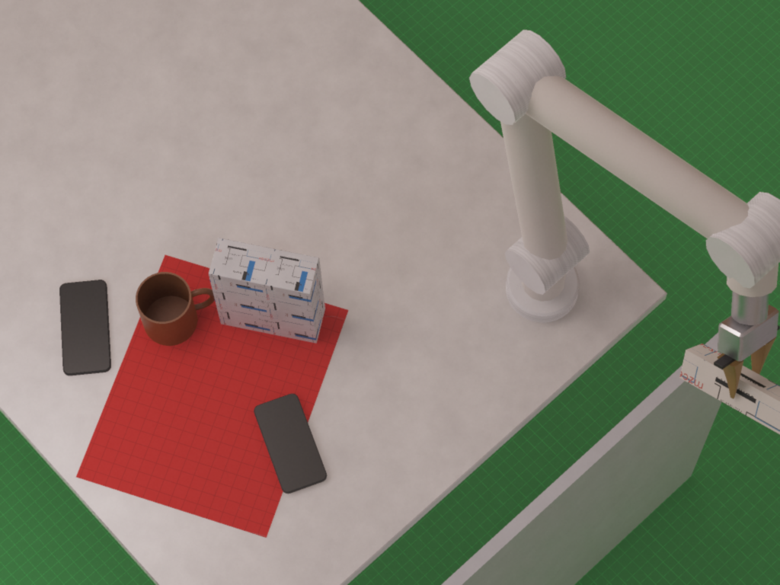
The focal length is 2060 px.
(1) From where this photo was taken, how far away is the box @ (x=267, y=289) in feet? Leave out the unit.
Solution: 10.2
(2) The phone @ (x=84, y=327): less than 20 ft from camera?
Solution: yes
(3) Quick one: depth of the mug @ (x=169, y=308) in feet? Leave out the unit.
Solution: 10.8
